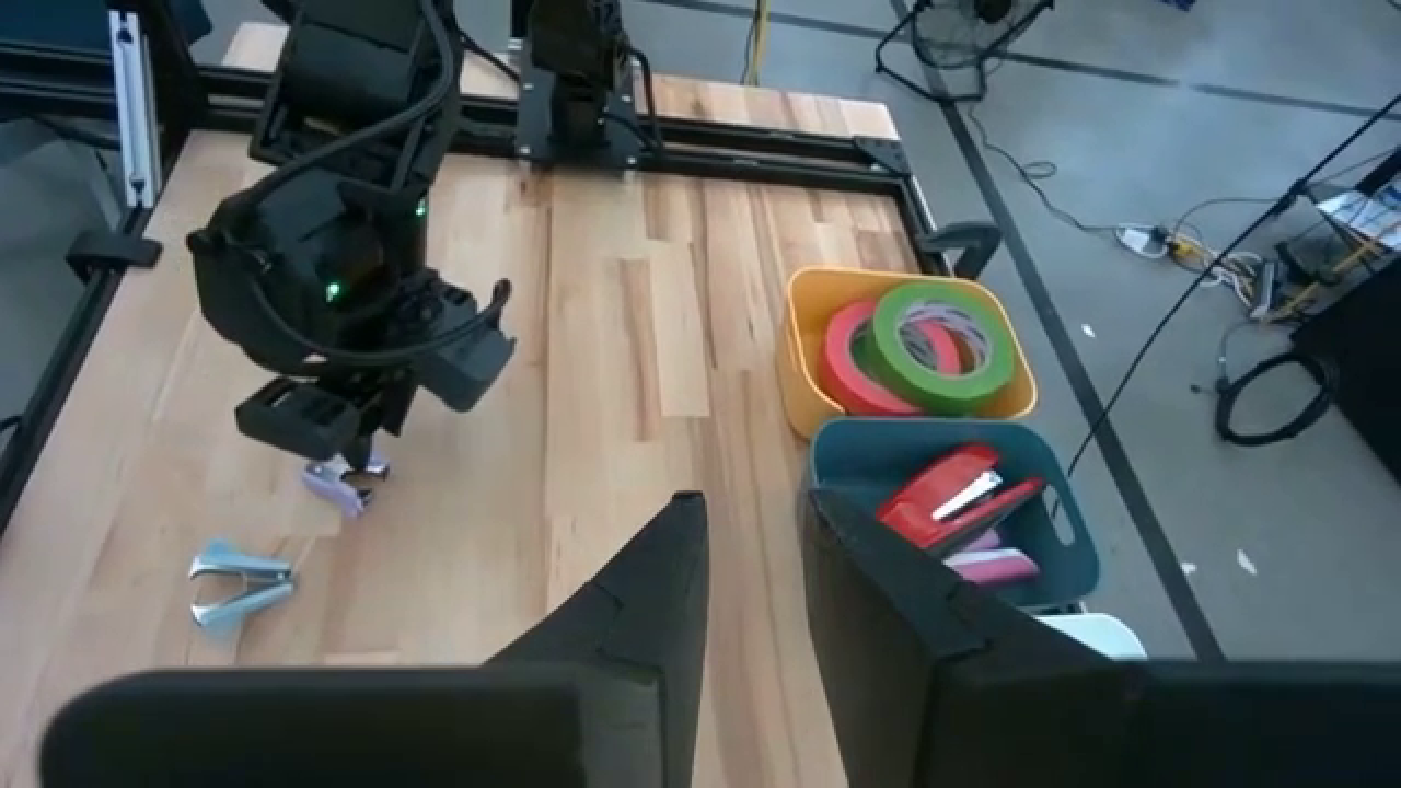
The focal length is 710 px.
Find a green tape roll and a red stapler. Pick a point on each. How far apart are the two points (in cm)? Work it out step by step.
Green tape roll: at (951, 395), depth ≈ 55.5 cm
Red stapler: at (955, 502), depth ≈ 51.5 cm
Gap across the image ≈ 7.9 cm
Depth gap = 55.5 − 51.5 = 4.0 cm
Distance = √(gap across the image² + depth gap²) = √(7.9² + 4.0²) = 8.9 cm
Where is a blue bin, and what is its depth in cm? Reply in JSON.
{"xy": [872, 452], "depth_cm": 55.6}
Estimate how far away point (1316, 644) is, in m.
1.60
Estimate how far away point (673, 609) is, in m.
0.07
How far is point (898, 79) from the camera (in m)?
2.68
